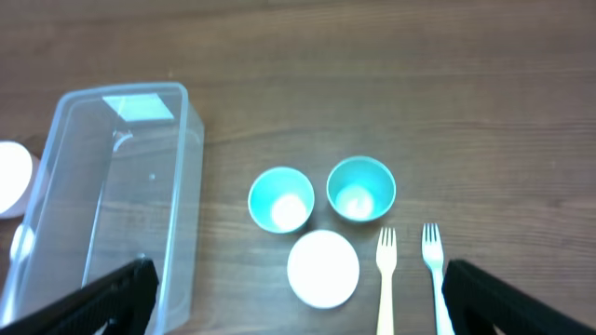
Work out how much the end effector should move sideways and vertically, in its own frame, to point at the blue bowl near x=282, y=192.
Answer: Move the gripper 2.0 cm to the left and 13.6 cm down.
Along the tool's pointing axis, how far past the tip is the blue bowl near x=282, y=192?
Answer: 29.5 cm in the pointing direction.
